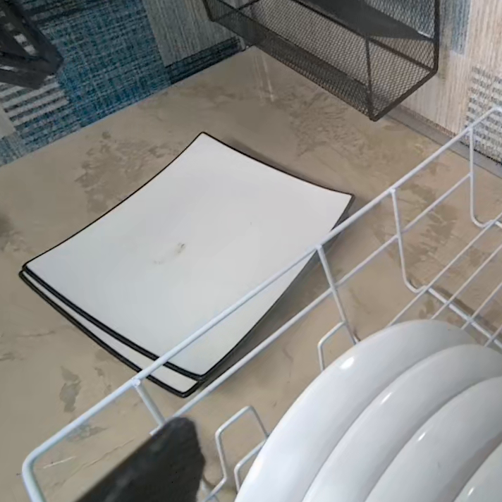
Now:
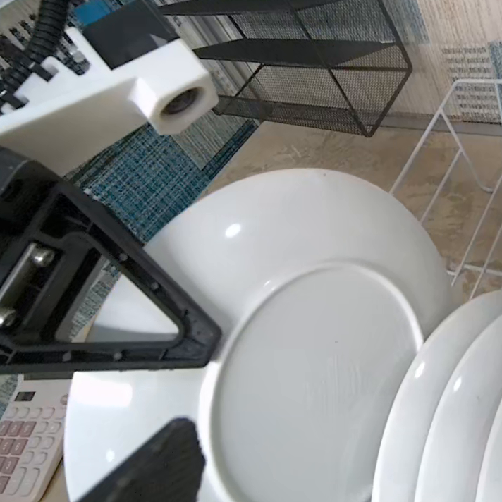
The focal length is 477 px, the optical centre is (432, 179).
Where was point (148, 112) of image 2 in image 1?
moved
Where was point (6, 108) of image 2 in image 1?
moved
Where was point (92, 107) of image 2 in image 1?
moved
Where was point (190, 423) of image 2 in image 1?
on the gripper
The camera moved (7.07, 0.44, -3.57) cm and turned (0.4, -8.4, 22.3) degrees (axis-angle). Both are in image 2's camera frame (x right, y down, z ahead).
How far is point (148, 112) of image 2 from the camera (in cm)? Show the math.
Same point in image 1: it moved, so can't triangulate
Depth by eye: about 20.1 cm
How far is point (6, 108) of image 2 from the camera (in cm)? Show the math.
Same point in image 1: it moved, so can't triangulate
Depth by eye: about 18.9 cm
